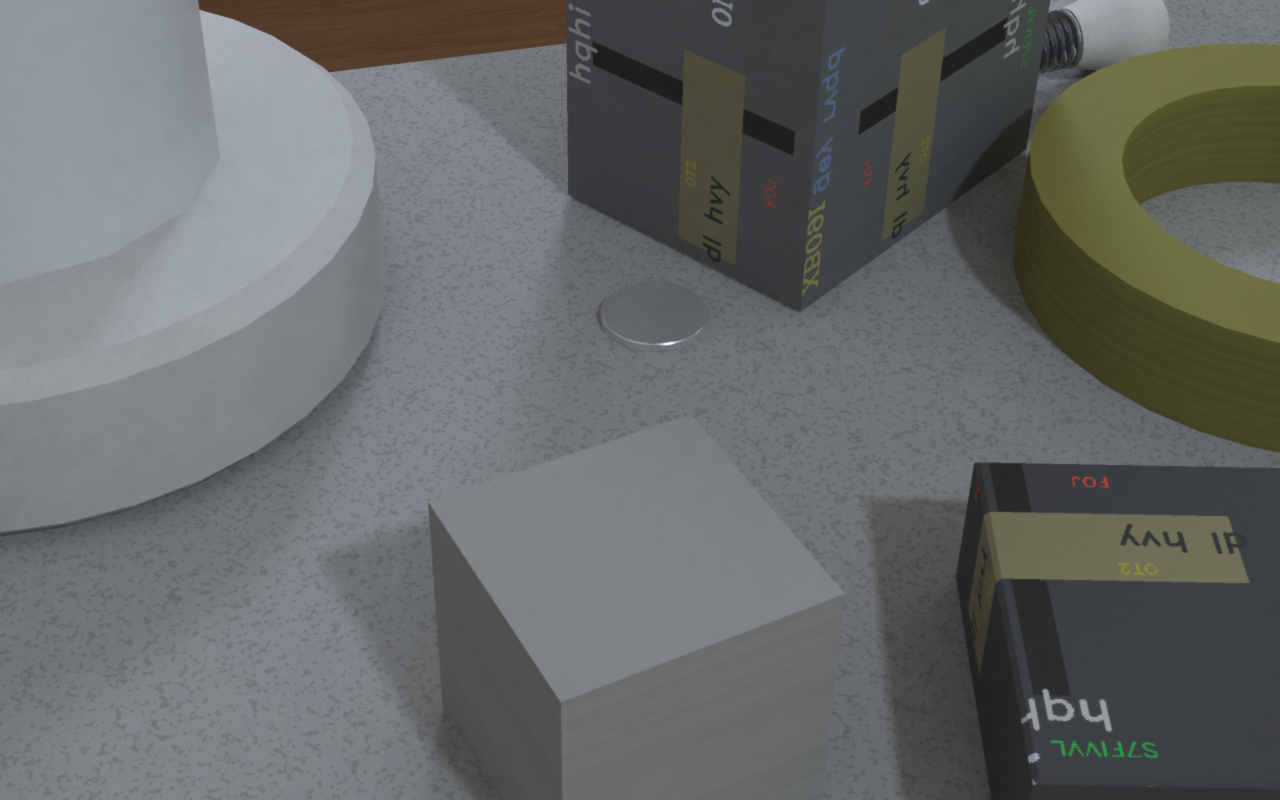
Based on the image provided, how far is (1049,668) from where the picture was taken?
0.279 m

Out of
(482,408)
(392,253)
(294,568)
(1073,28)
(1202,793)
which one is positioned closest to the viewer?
(1202,793)

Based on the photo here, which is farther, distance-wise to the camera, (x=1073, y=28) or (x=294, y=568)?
(x=1073, y=28)

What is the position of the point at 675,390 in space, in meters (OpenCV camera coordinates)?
(0.007, -0.002, 0.371)

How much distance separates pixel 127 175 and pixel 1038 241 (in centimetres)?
17.3

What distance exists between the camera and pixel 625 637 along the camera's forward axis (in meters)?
0.261

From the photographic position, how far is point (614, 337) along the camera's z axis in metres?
0.382

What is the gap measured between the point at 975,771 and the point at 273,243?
151 mm

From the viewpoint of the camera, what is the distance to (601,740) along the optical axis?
26.1 cm

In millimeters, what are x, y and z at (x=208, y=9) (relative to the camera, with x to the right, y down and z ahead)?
(-427, -386, 1939)

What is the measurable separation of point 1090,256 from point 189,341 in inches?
6.47

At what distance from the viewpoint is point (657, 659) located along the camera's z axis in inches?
10.15

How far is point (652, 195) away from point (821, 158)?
0.152 feet

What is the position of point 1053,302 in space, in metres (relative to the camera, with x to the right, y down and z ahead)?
(0.080, -0.019, 0.381)

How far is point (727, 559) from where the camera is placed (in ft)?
0.895

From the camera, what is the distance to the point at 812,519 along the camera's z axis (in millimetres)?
343

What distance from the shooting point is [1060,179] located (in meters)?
0.386

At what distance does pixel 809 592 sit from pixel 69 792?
11.6cm

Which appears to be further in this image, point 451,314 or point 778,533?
point 451,314

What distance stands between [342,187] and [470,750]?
0.114m

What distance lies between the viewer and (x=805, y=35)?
0.354 meters

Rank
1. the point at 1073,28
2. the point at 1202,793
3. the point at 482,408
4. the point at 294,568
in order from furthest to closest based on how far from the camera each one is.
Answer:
the point at 1073,28 → the point at 482,408 → the point at 294,568 → the point at 1202,793

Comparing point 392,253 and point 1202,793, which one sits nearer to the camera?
point 1202,793
